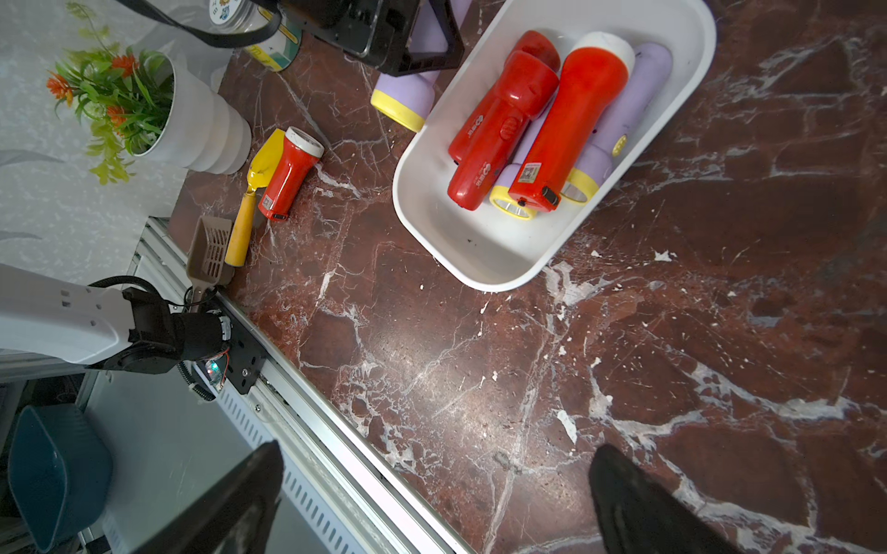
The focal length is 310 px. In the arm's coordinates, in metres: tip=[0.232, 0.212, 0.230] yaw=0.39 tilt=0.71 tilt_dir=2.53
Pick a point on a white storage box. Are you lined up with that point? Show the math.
White storage box: pixel (494, 249)
Going straight down, the gripper lands at: (532, 363)
Offset right in the image ≈ -0.034 m
Offset up in the image ≈ 0.105 m
Image right, in the arm's axes = (cos(yaw), sin(yaw)) = (cos(0.39), sin(0.39)) = (0.925, 0.380)
Image up, in the arm's axes = (-sin(yaw), cos(yaw)) = (-0.380, 0.925)
Move = offset right × image right + offset up × image up = -0.034 × (0.925, 0.380) + 0.105 × (-0.380, 0.925) = (-0.071, 0.084) m
Goal = tip + move = (0.232, 0.212) + (-0.071, 0.084) = (0.161, 0.296) m
Distance to move = √((-0.071)² + 0.084²) = 0.110 m
Lined up (within 0.02 m)? 0.110 ≥ 0.02, so no
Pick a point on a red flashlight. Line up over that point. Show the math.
Red flashlight: pixel (303, 151)
Going straight down, the gripper lands at: (532, 363)
Offset right in the image ≈ -0.268 m
Offset up in the image ≈ 0.234 m
Image right, in the arm's axes = (cos(yaw), sin(yaw)) = (cos(0.39), sin(0.39)) = (0.925, 0.380)
Image up, in the arm's axes = (-sin(yaw), cos(yaw)) = (-0.380, 0.925)
Move = offset right × image right + offset up × image up = -0.268 × (0.925, 0.380) + 0.234 × (-0.380, 0.925) = (-0.337, 0.115) m
Goal = tip + move = (0.232, 0.212) + (-0.337, 0.115) = (-0.105, 0.327) m
Distance to move = √((-0.337)² + 0.115²) = 0.356 m
Lined up to begin with (within 0.02 m)? 0.356 ≥ 0.02, so no
